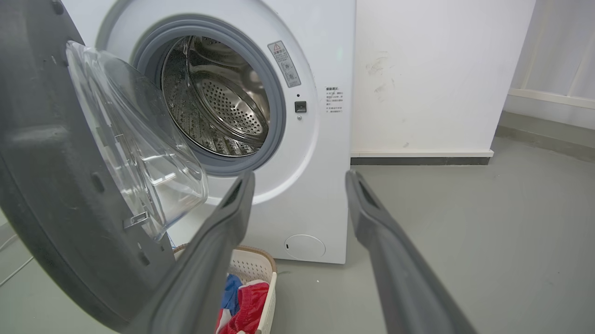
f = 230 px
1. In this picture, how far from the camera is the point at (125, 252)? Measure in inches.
About 7.3 inches from the camera.
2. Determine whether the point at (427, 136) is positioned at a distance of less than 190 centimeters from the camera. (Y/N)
Y
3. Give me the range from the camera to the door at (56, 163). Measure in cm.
It's 14.5 centimeters away.
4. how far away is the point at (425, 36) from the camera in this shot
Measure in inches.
33.0 inches, roughly.
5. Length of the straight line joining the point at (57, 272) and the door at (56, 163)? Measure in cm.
Straight line: 7.2 centimeters.
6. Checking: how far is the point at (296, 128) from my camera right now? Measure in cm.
About 47.5 centimeters from the camera.
